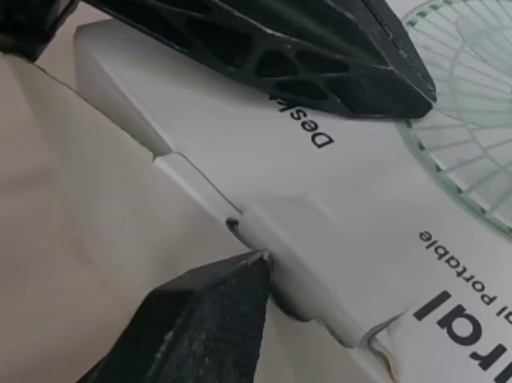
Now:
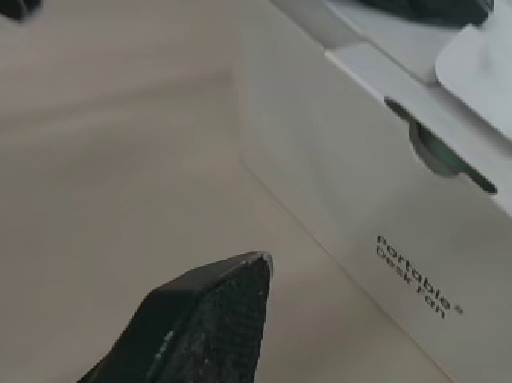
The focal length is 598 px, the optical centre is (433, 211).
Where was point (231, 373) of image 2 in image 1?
on the gripper
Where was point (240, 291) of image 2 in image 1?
on the gripper
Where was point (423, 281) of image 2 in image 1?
out of view
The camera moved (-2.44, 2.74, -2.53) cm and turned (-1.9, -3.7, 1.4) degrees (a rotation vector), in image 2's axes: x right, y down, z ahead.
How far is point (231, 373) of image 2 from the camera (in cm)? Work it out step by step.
Match in image 1: it moves with the camera, so can't triangulate
Estimated depth ≈ 8.1 cm
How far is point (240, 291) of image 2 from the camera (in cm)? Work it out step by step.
Match in image 1: it moves with the camera, so can't triangulate
Estimated depth ≈ 8.5 cm
